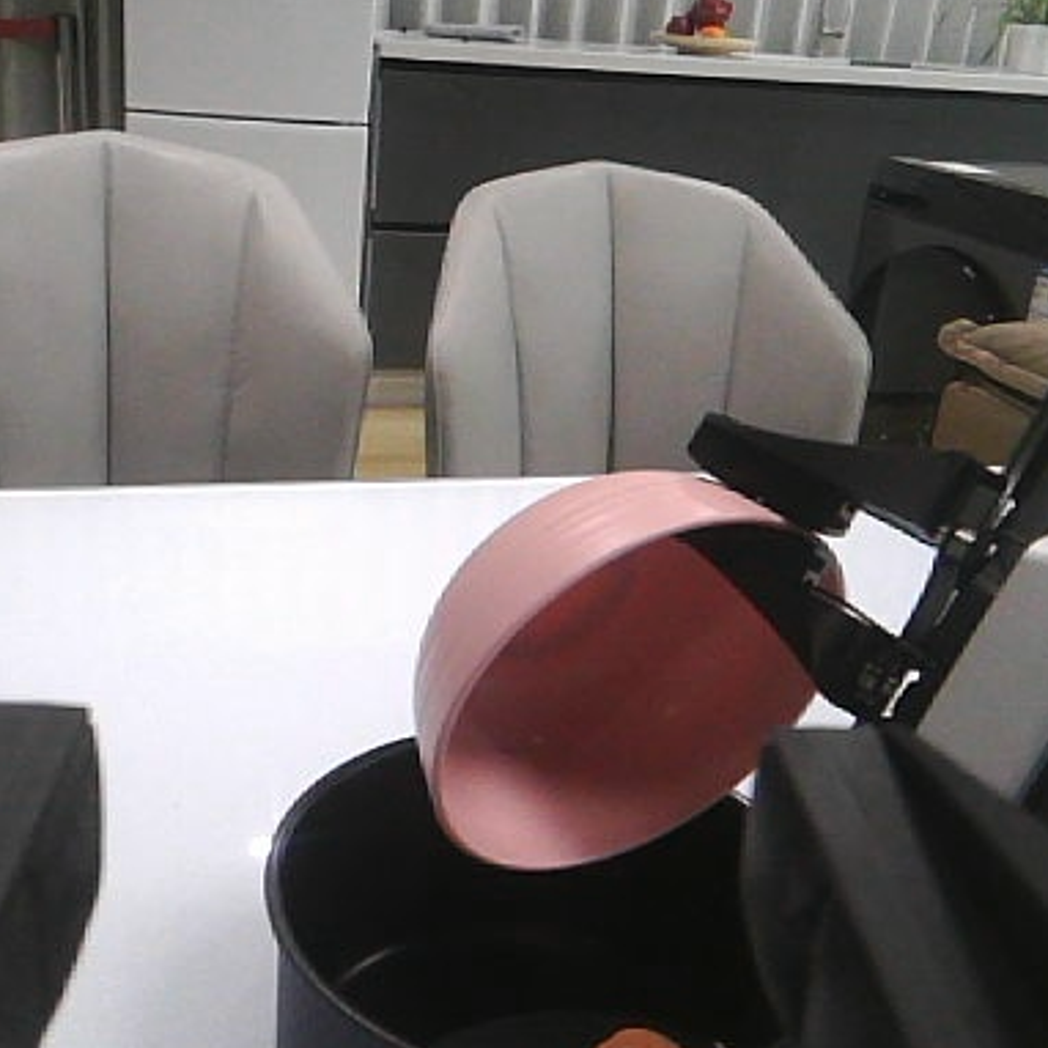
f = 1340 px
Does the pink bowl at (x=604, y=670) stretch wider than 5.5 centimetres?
Yes
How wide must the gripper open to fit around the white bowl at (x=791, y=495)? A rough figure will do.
Not found
